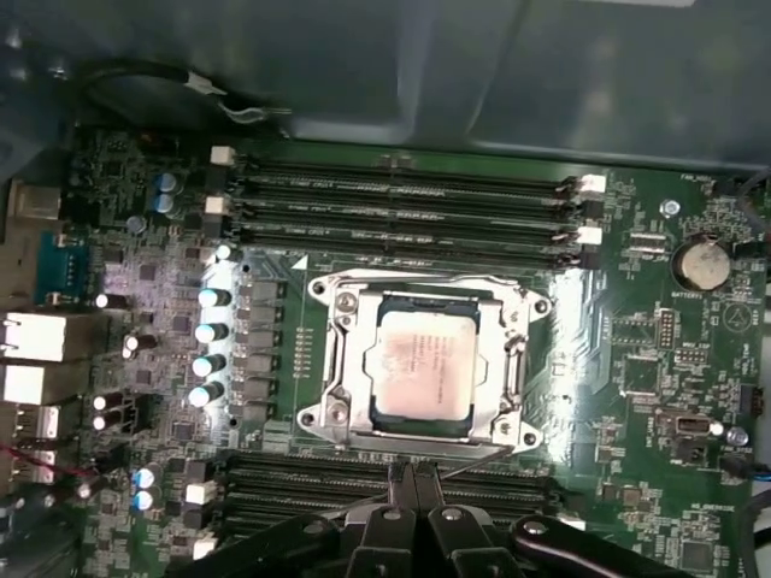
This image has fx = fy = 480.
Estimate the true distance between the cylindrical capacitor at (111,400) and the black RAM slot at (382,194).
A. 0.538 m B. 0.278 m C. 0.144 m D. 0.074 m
C.
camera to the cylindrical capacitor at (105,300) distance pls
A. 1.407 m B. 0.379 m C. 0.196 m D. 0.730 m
C.
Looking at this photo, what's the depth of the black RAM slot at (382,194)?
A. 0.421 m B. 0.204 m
B.
